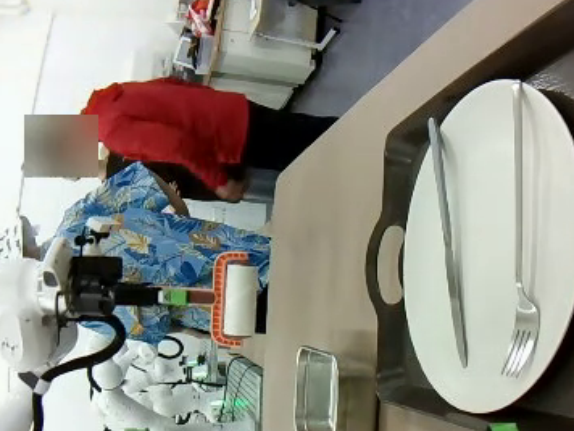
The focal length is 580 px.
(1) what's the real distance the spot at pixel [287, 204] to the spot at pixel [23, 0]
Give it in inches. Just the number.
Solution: 175.0
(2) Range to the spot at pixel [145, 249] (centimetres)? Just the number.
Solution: 179.4
